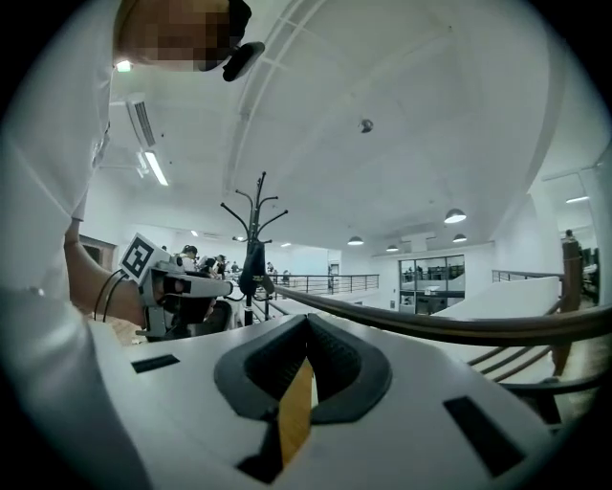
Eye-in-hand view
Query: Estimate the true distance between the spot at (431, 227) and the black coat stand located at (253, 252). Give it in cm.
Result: 678
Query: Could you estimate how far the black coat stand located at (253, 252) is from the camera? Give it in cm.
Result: 70
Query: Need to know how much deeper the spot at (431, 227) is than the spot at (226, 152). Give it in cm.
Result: 244
